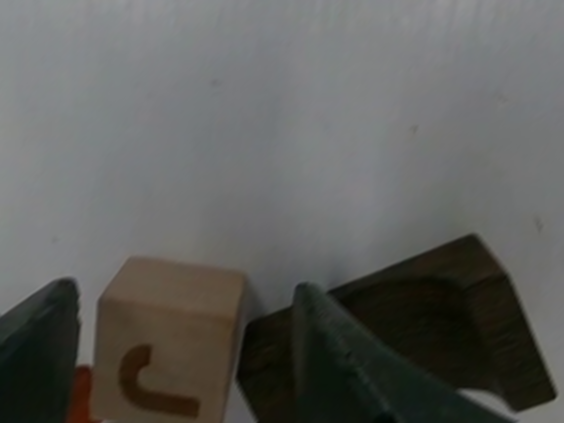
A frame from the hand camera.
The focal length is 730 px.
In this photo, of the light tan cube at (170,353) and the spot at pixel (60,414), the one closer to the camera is the spot at pixel (60,414).
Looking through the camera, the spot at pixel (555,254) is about 17.5 cm away.
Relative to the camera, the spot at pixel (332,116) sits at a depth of 16.9 cm.
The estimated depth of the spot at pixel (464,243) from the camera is 17.1 cm.
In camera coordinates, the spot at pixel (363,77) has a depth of 16.7 cm.
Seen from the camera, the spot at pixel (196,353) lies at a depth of 15.2 cm.
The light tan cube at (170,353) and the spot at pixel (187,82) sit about 6.2 cm from each other.
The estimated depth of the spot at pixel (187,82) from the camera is 16.8 cm.
